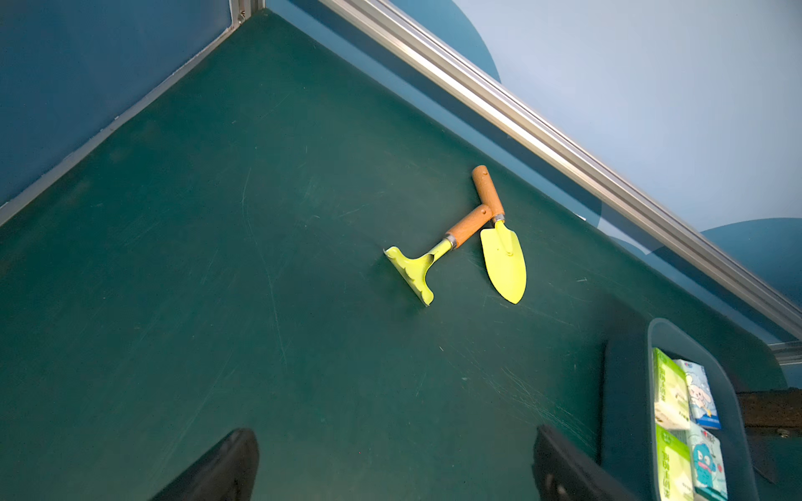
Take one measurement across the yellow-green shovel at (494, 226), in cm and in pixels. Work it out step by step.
Physical span ≈ 17.7 cm
Edge pixels: (478, 166), (516, 303)
Span in the image = √((516 - 478)² + (303 - 166)²) = 142 px
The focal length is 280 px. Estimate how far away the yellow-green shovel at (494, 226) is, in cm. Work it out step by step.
Distance from the camera = focal length × physical span / span in the image = 280 × 17.7 / 142 = 34.9 cm
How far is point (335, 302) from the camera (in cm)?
26.4
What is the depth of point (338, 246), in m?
0.285
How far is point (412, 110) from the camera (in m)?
0.405
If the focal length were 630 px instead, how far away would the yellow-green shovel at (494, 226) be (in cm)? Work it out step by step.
Distance from the camera = focal length × physical span / span in the image = 630 × 17.7 / 142 = 78.5 cm
